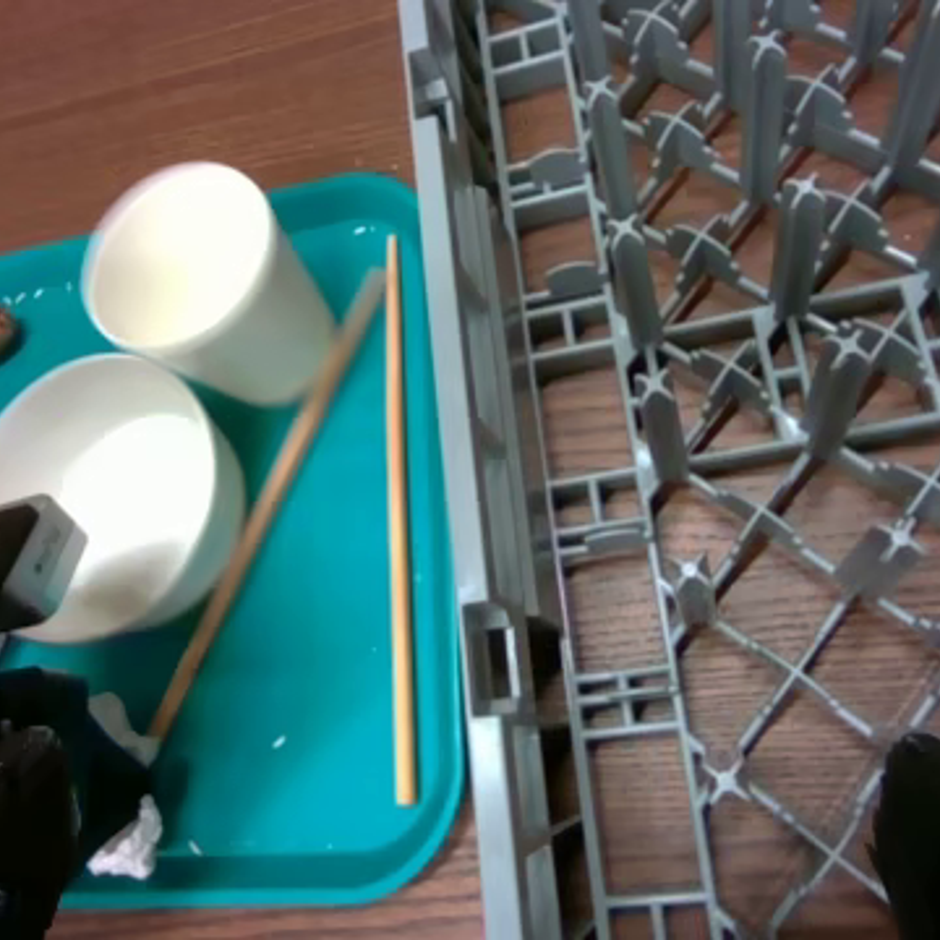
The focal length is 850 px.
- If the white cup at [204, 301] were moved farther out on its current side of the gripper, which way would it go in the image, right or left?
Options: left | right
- left
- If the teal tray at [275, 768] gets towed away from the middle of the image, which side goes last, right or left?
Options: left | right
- right
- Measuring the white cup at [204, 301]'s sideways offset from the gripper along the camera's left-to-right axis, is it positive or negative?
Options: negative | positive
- negative
